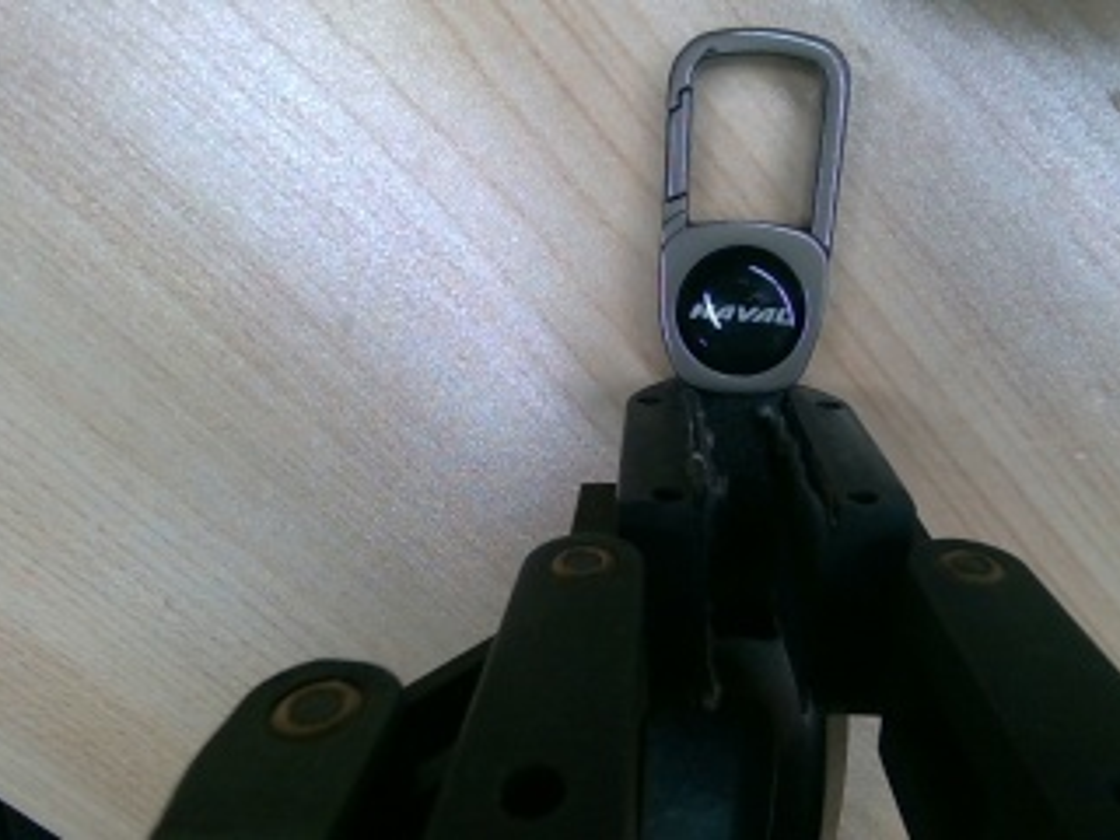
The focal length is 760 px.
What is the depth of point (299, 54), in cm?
9.3
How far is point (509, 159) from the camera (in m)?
0.096
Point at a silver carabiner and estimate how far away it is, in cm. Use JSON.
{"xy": [743, 271], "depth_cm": 7.8}
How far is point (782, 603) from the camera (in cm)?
8.2
